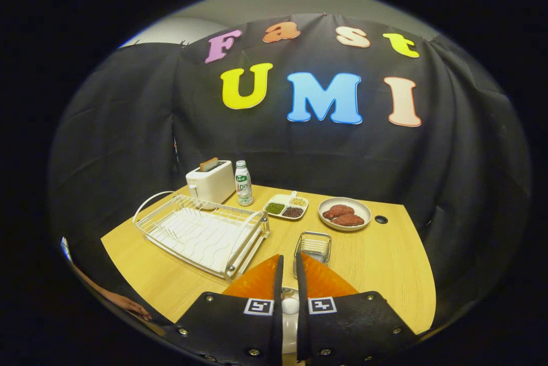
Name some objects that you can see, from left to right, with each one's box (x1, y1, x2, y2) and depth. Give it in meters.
white dish rack: [132, 191, 270, 282]; 0.428 m
white toaster: [186, 160, 236, 209]; 0.587 m
yellow letter U: [221, 63, 273, 109]; 0.670 m
white green bottle: [235, 160, 253, 206]; 0.586 m
white divided plate: [263, 191, 309, 220]; 0.667 m
blue letter M: [287, 72, 362, 124]; 0.559 m
white divided plate: [319, 197, 372, 231]; 0.587 m
reddish brown food piece: [322, 204, 354, 220]; 0.576 m
reddish brown food piece: [331, 214, 364, 226]; 0.523 m

